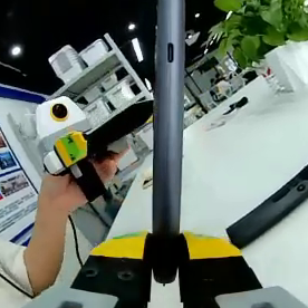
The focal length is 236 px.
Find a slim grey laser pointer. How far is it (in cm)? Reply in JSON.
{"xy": [169, 101], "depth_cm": 9.9}
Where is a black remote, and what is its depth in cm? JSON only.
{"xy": [289, 195], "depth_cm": 19.5}
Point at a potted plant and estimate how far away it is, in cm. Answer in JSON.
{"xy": [279, 22], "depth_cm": 44.3}
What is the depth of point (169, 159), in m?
0.10
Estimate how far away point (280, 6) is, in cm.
43.6
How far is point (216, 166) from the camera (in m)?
0.48
